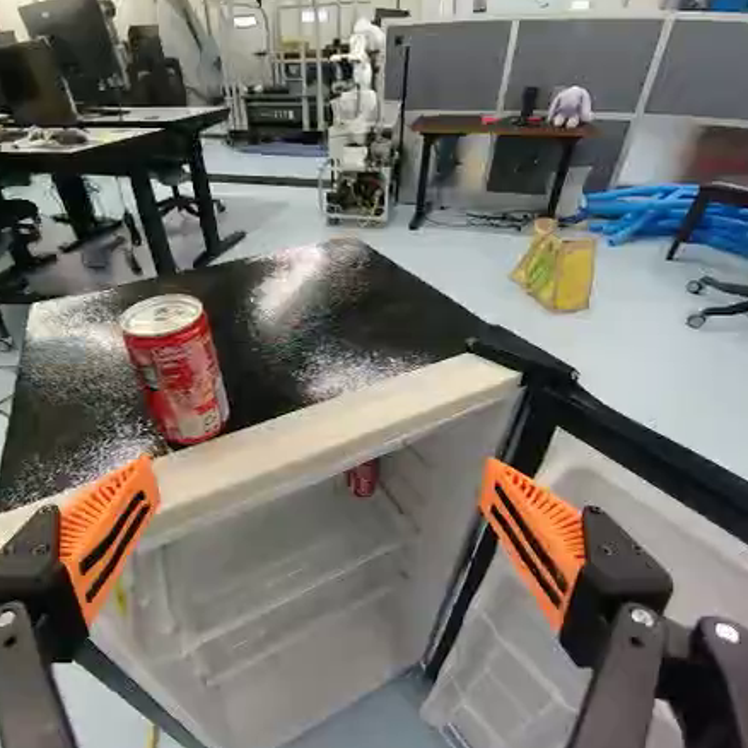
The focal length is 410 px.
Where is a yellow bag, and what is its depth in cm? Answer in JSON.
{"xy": [555, 268], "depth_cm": 198.4}
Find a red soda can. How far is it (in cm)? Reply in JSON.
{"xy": [362, 479], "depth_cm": 70.8}
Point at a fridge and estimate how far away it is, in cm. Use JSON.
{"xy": [279, 593], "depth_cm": 61.3}
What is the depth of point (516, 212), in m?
3.148
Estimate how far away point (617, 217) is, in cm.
279.8
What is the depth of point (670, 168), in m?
2.802
